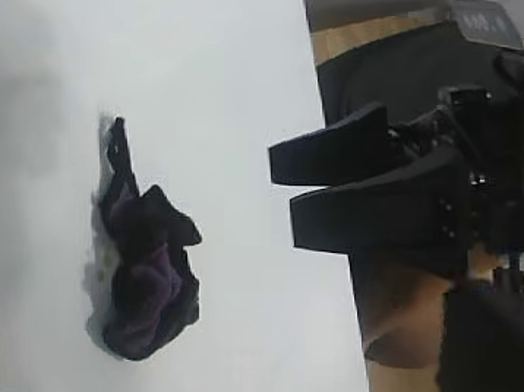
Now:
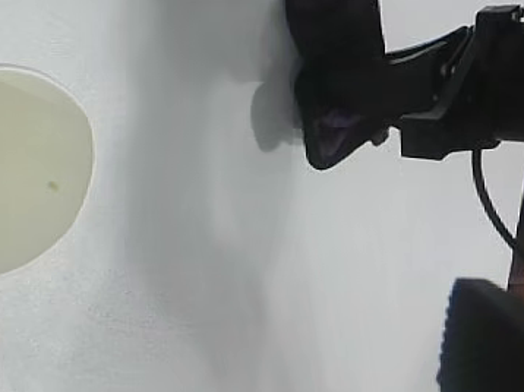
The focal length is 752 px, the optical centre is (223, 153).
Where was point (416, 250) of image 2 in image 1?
[262, 345]
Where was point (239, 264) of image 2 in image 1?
out of view
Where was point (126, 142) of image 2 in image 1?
out of view
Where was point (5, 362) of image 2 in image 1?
out of view
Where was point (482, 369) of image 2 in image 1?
on the gripper
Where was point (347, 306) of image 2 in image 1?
out of view
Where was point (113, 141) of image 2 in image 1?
out of view
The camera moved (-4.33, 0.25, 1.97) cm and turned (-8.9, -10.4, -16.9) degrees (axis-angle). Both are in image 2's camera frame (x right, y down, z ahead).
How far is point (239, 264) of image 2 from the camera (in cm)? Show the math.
Same point in image 1: out of view, so can't triangulate
Depth ≈ 44.1 cm
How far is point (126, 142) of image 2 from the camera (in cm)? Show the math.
Same point in image 1: out of view, so can't triangulate
Depth ≈ 36.0 cm
